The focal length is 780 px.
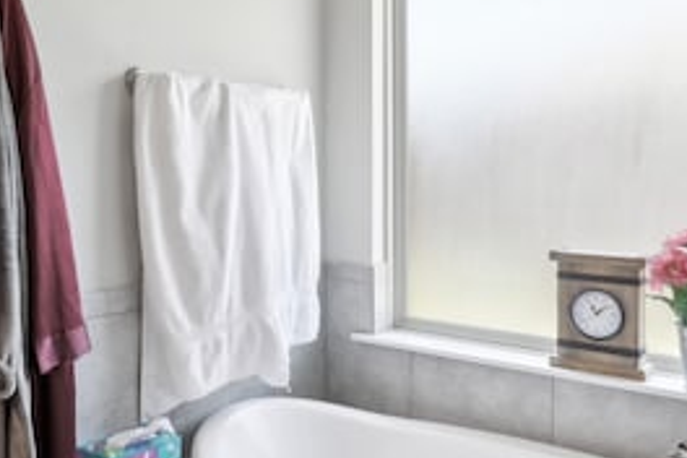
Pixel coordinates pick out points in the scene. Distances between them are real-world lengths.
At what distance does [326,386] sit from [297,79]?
989mm

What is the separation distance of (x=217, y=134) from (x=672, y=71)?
121 cm

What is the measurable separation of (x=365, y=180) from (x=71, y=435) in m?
1.30

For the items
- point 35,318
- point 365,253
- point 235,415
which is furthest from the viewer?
point 365,253

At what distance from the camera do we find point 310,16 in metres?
2.45

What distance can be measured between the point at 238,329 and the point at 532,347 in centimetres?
89

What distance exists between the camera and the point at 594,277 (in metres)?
2.24

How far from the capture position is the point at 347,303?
256cm

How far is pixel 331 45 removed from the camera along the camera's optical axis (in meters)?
2.52

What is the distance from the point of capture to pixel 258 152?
2.09 metres

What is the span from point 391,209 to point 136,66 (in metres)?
1.07

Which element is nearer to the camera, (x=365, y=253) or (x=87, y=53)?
(x=87, y=53)

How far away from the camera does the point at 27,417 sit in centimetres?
130

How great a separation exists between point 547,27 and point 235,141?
100 centimetres

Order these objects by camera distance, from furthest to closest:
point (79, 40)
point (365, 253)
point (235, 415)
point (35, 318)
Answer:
point (365, 253) → point (235, 415) → point (79, 40) → point (35, 318)

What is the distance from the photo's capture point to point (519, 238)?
2.45m

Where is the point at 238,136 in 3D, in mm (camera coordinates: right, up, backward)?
(-281, 244, -2017)

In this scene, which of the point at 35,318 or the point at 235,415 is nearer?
the point at 35,318

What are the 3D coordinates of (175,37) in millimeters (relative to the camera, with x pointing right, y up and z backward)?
(-430, 491, -1919)

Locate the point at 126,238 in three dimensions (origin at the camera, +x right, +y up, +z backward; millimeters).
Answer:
(-523, -22, -1818)

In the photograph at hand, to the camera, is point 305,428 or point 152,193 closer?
point 152,193

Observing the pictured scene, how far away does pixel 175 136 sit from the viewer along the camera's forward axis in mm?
1820

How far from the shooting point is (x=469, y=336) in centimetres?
254
